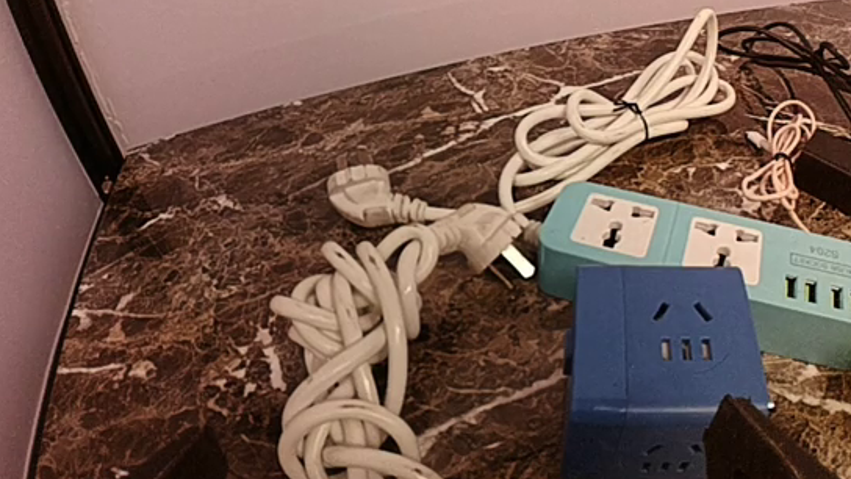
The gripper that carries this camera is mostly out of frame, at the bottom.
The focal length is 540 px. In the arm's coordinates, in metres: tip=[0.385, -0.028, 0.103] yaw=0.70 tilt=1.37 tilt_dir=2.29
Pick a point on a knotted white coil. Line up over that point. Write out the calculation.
Knotted white coil: at (354, 378)
Where the gripper would land: below the picture
Gap right in the picture: about -0.039 m
Gap up in the picture: about 0.061 m
Picture right, in the arm's axes = (cos(yaw), sin(yaw)) = (cos(0.70), sin(0.70)) = (0.765, 0.644)
Picture up, in the arm's axes = (-sin(yaw), cos(yaw)) = (-0.644, 0.765)
Move = gap right * picture right + gap up * picture up = -0.039 * (0.765, 0.644) + 0.061 * (-0.644, 0.765) = (-0.069, 0.022) m
Goal = tip + move = (0.385, -0.028) + (-0.069, 0.022) = (0.316, -0.006) m
Length of the move = sqrt((-0.069)^2 + 0.022^2) = 0.072 m
Lined up to begin with (within 0.02 m)? 0.072 >= 0.02, so no
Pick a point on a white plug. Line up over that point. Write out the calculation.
White plug: at (495, 238)
Where the gripper would land: below the picture
Gap right in the picture: about 0.016 m
Gap up in the picture: about 0.131 m
Picture right, in the arm's axes = (cos(yaw), sin(yaw)) = (cos(0.70), sin(0.70)) = (0.765, 0.644)
Picture up, in the arm's axes = (-sin(yaw), cos(yaw)) = (-0.644, 0.765)
Move = gap right * picture right + gap up * picture up = 0.016 * (0.765, 0.644) + 0.131 * (-0.644, 0.765) = (-0.072, 0.111) m
Goal = tip + move = (0.385, -0.028) + (-0.072, 0.111) = (0.313, 0.083) m
Length of the move = sqrt((-0.072)^2 + 0.111^2) = 0.132 m
Lined up to begin with (within 0.02 m)? 0.132 >= 0.02, so no
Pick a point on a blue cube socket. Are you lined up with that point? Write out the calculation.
Blue cube socket: at (659, 370)
Where the gripper would land: below the picture
Gap right in the picture: about 0.057 m
Gap up in the picture: about 0.035 m
Picture right, in the arm's axes = (cos(yaw), sin(yaw)) = (cos(0.70), sin(0.70)) = (0.765, 0.644)
Picture up, in the arm's axes = (-sin(yaw), cos(yaw)) = (-0.644, 0.765)
Move = gap right * picture right + gap up * picture up = 0.057 * (0.765, 0.644) + 0.035 * (-0.644, 0.765) = (0.021, 0.063) m
Goal = tip + move = (0.385, -0.028) + (0.021, 0.063) = (0.406, 0.035) m
Length of the move = sqrt(0.021^2 + 0.063^2) = 0.066 m
Lined up (within 0.02 m)? 0.066 >= 0.02, so no
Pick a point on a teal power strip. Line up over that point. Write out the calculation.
Teal power strip: at (700, 252)
Where the gripper would land: below the picture
Gap right in the picture: about 0.101 m
Gap up in the picture: about 0.104 m
Picture right, in the arm's axes = (cos(yaw), sin(yaw)) = (cos(0.70), sin(0.70)) = (0.765, 0.644)
Picture up, in the arm's axes = (-sin(yaw), cos(yaw)) = (-0.644, 0.765)
Move = gap right * picture right + gap up * picture up = 0.101 * (0.765, 0.644) + 0.104 * (-0.644, 0.765) = (0.010, 0.145) m
Goal = tip + move = (0.385, -0.028) + (0.010, 0.145) = (0.395, 0.117) m
Length of the move = sqrt(0.010^2 + 0.145^2) = 0.145 m
Lined up to begin with (within 0.02 m)? 0.145 >= 0.02, so no
